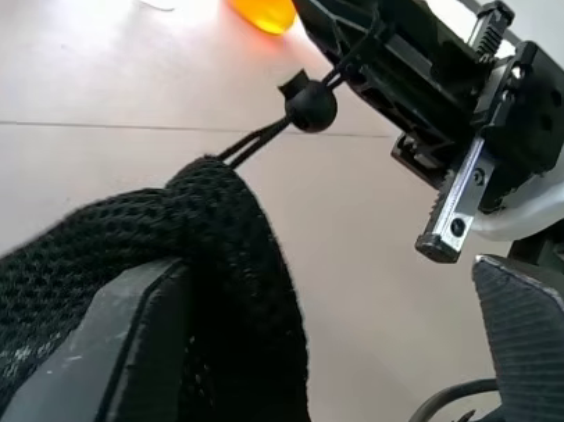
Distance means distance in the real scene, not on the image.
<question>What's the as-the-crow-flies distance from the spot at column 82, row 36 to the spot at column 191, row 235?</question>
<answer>About 12.8 inches.</answer>
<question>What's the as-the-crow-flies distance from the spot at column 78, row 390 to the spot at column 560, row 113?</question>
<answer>About 6.7 inches.</answer>
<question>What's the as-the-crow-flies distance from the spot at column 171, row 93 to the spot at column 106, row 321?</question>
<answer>About 13.2 inches.</answer>
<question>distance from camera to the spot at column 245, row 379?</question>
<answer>About 4.1 inches.</answer>
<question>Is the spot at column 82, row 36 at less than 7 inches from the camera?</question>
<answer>Nope.</answer>
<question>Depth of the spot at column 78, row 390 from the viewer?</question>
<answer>About 2.4 inches.</answer>
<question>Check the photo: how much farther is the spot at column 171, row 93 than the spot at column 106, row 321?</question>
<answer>About 12.4 inches.</answer>
